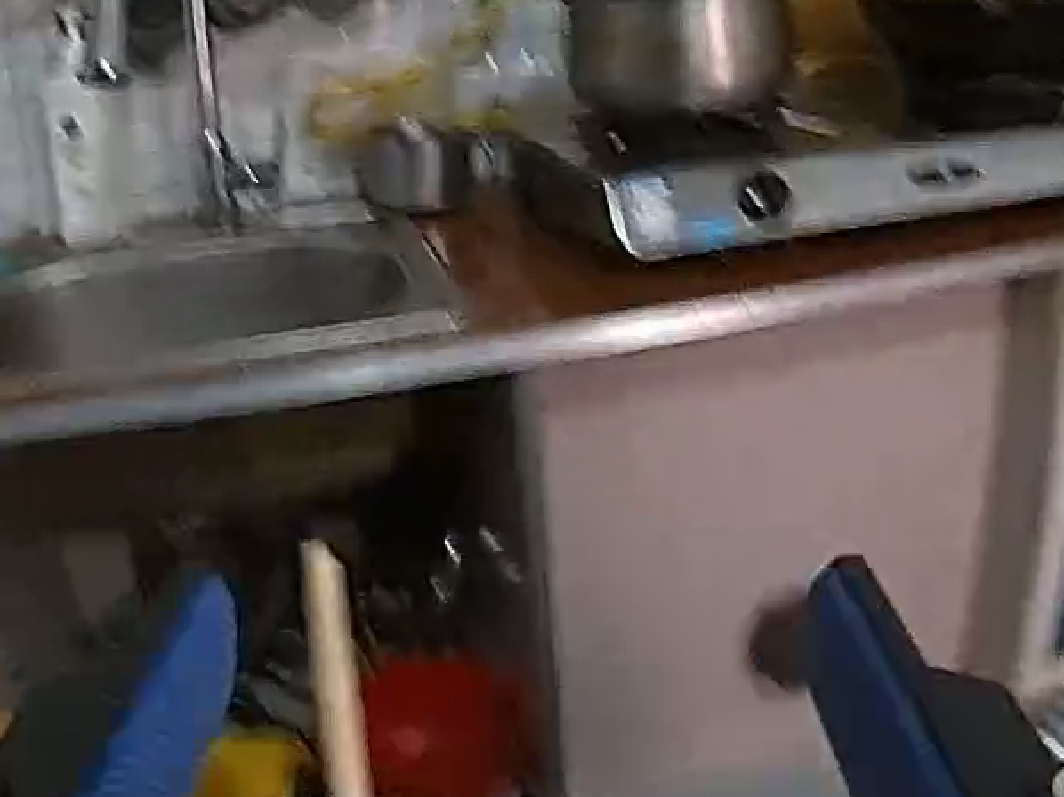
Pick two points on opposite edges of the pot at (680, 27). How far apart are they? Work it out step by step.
Real size ≈ 23.2 cm
Opposite edges: (564, 26), (792, 26)
Size in the image = 792 - 564 = 228 px
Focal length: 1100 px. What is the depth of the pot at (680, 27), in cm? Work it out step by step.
Distance from the camera = focal length × real size / size in the image = 1100 × 23.2 / 228 = 111.9 cm
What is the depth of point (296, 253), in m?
1.164
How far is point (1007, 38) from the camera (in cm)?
111.1
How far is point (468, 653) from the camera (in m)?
1.221
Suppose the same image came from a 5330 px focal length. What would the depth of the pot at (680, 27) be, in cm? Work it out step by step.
Distance from the camera = focal length × real size / size in the image = 5330 × 23.2 / 228 = 542.4 cm
